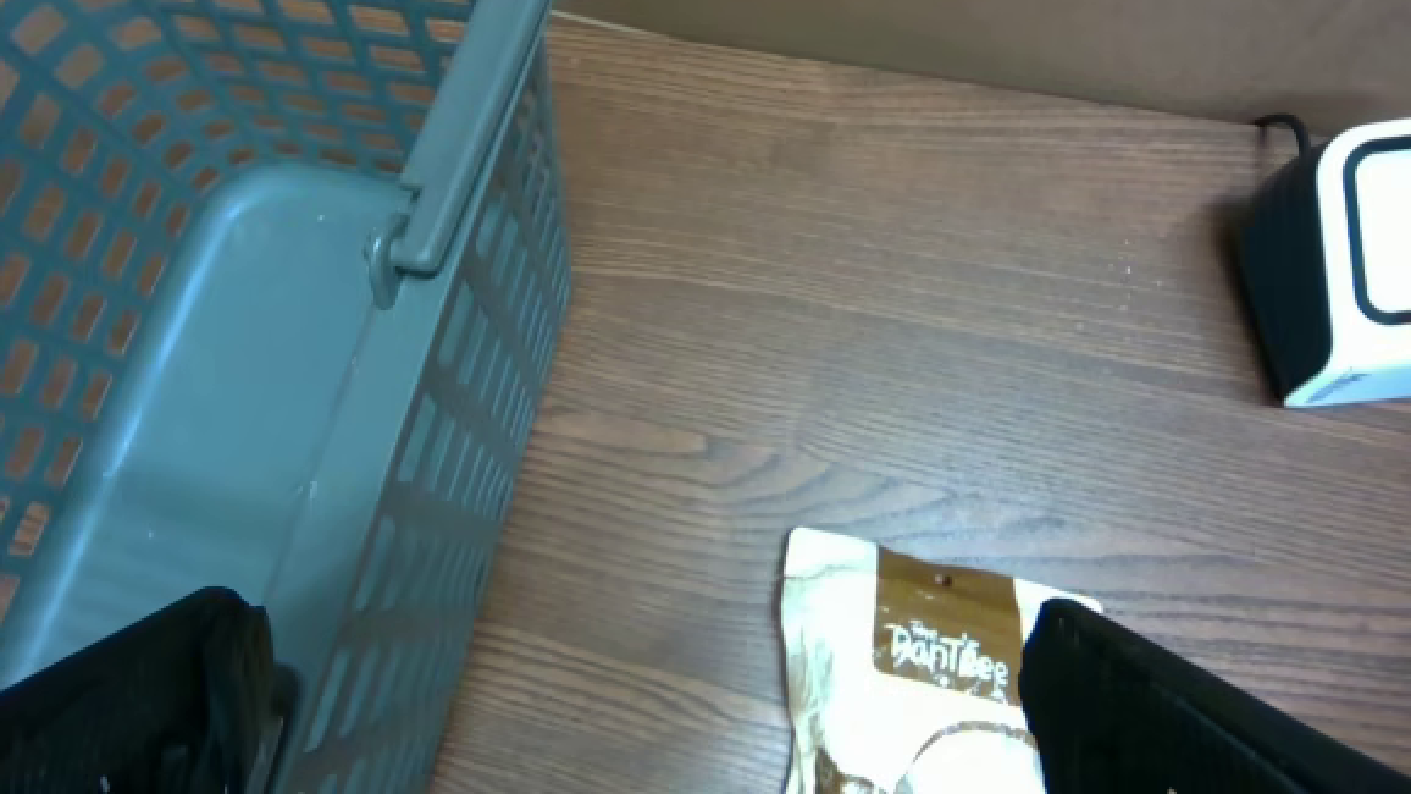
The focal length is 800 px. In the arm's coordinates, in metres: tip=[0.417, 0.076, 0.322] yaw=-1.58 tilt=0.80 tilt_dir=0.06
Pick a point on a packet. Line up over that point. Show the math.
Packet: pixel (904, 626)
Where the gripper would land: (677, 638)
Offset right in the picture ≈ 0.106 m
Offset up in the picture ≈ 0.005 m
Picture right, in the arm's axes = (cos(yaw), sin(yaw)) = (cos(-1.58), sin(-1.58)) = (-0.009, -1.000)
Picture up, in the arm's axes = (-sin(yaw), cos(yaw)) = (1.000, -0.009)
Move = offset right × picture right + offset up × picture up = 0.106 × (-0.009, -1.000) + 0.005 × (1.000, -0.009) = (0.004, -0.106) m
Goal = tip + move = (0.417, 0.076) + (0.004, -0.106) = (0.421, -0.030) m
Length of the move = √(0.004² + (-0.106)²) = 0.106 m
Lined up before the move (within 0.02 m)? 0.106 ≥ 0.02, so no
